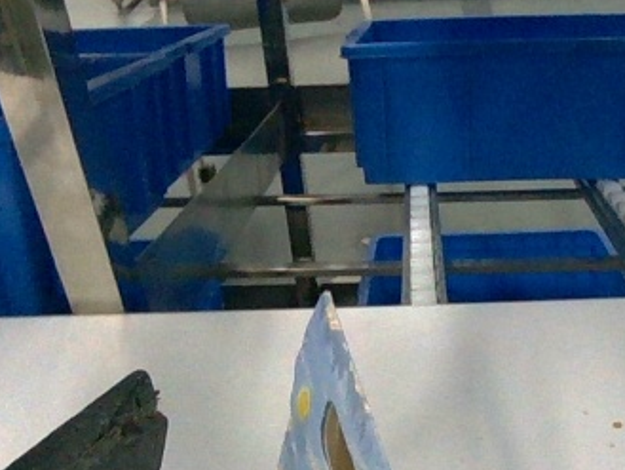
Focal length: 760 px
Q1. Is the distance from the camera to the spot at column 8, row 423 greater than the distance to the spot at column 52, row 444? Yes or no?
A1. yes

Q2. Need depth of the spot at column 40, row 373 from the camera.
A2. 503 millimetres

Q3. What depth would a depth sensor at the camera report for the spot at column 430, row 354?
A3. 473 millimetres

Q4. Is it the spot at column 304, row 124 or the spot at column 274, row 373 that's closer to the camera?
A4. the spot at column 274, row 373

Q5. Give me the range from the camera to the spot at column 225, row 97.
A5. 1201 millimetres

